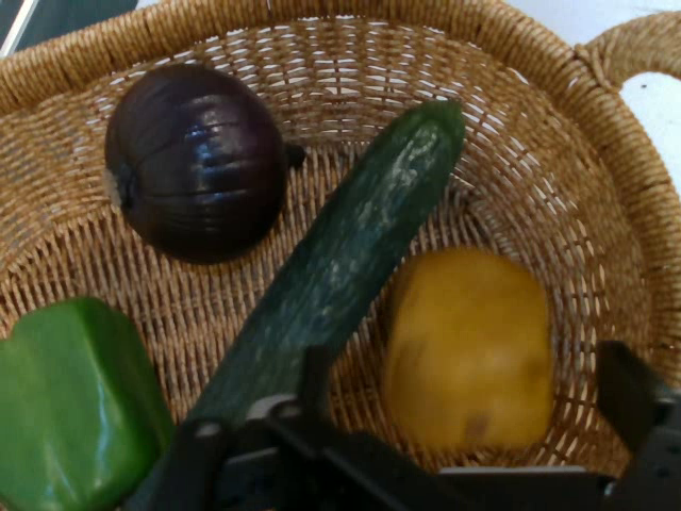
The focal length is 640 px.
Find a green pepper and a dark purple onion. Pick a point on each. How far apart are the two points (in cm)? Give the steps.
Green pepper: at (76, 410), depth ≈ 23.7 cm
Dark purple onion: at (197, 161), depth ≈ 24.0 cm
Difference in the image plane ≈ 10.1 cm
Depth difference = 24.0 - 23.7 = 0.3 cm
Straight-line distance = √(difference in the image plane² + depth difference²) = √(10.1² + 0.3²) = 10.1 cm
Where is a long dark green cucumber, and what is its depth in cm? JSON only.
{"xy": [341, 256], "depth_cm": 25.2}
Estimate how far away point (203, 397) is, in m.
0.243
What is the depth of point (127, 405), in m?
0.244
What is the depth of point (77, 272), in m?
0.314
